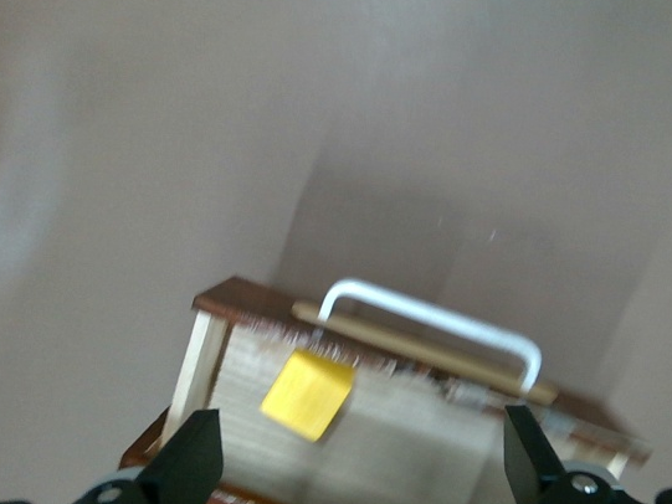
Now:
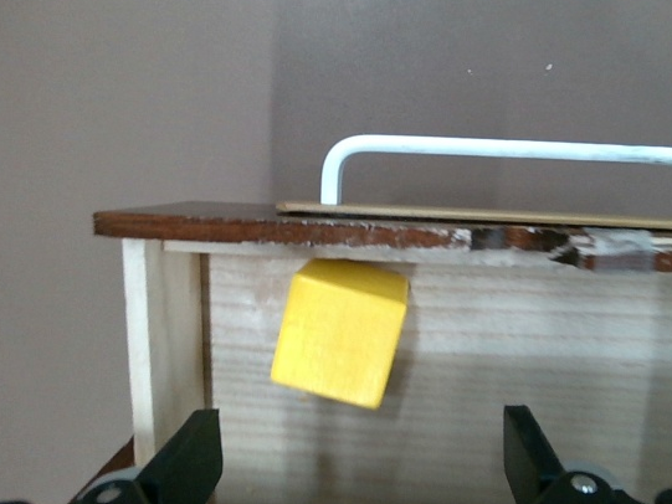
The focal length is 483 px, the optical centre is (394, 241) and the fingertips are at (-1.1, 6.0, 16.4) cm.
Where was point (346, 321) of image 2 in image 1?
[313, 389]
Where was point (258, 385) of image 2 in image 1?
[242, 402]
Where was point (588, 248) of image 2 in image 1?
[453, 391]
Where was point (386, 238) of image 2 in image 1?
[350, 353]
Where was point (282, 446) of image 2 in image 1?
[245, 443]
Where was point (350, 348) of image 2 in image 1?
[311, 404]
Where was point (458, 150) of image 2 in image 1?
[406, 308]
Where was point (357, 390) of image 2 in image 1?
[308, 428]
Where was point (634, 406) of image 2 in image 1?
[469, 479]
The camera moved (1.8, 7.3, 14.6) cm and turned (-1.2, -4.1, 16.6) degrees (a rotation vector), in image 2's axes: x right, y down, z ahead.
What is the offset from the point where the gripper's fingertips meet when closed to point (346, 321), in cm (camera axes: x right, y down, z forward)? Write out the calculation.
Match in image 1: (313, 389)
Lens distortion: small
Without the rotation = (313, 389) rotated by (1.2, 4.1, -16.6) degrees = (392, 389)
Parallax in y = 389 − 321 = 68 px
Pixels from centre = 389 − 241 = 148 px
Depth = (focal length × move down − pixels from centre × move ahead) ÷ parallax = (483 × 7.3 − 148 × 14.6) ÷ 68 = (3525.9 − 2160.8) ÷ 68 = 1365.1 ÷ 68 = 20.1 cm
Right of the camera = (x − centre x) × depth ÷ focal length = (346 − 394) × 20.1 ÷ 483 = -2.0 cm
Down from the camera = (y − centre y) × depth ÷ focal length = (321 − 241) × 20.1 ÷ 483 = 3.3 cm
From the fingertips = (right, down, depth) − fingertips = (-2.0, 3.3, 20.1) − (-1.1, 6.0, 16.4) = (-0.9, -2.7, 3.7) cm
Between the fingers? no
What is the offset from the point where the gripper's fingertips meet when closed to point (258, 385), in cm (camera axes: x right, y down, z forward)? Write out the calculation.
Match in image 1: (242, 402)
Lens distortion: small
Without the rotation = (242, 402) rotated by (1.2, 4.1, -16.6) degrees = (329, 419)
Parallax in x = 329 − 258 = 71 px
Pixels from centre = 329 − 394 = -65 px
Depth = (focal length × move right − pixels from centre × move ahead) ÷ parallax = (483 × 1.8 − (-65) × 14.6) ÷ 71 = (869.4 − (-949)) ÷ 71 = 1818.4 ÷ 71 = 25.6 cm
Right of the camera = (x − centre x) × depth ÷ focal length = (258 − 394) × 25.6 ÷ 483 = -7.2 cm
Down from the camera = (y − centre y) × depth ÷ focal length = (385 − 241) × 25.6 ÷ 483 = 7.6 cm
From the fingertips = (right, down, depth) − fingertips = (-7.2, 7.6, 25.6) − (-1.1, 6.0, 16.4) = (-6.1, 1.6, 9.2) cm
Between the fingers? no
